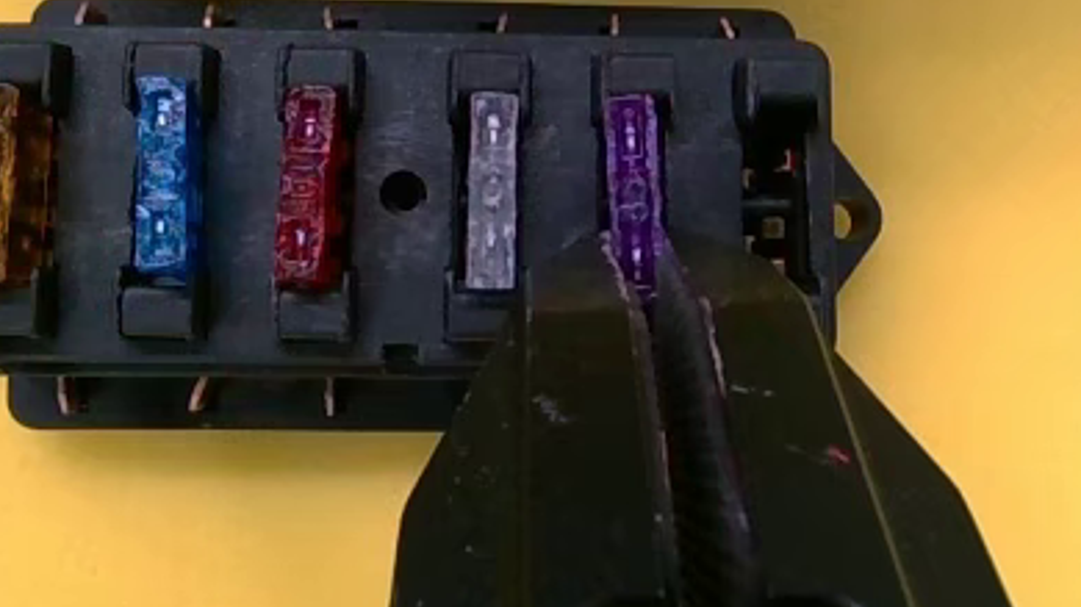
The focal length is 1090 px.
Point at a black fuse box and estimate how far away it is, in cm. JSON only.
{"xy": [92, 345], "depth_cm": 10.7}
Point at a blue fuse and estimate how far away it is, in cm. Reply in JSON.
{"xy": [167, 162], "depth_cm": 10.5}
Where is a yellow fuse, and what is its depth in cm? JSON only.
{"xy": [6, 134], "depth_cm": 10.4}
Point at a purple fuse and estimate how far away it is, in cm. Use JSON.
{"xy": [630, 115], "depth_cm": 10.9}
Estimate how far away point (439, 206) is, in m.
0.111
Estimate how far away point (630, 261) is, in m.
0.102
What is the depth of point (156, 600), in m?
0.127
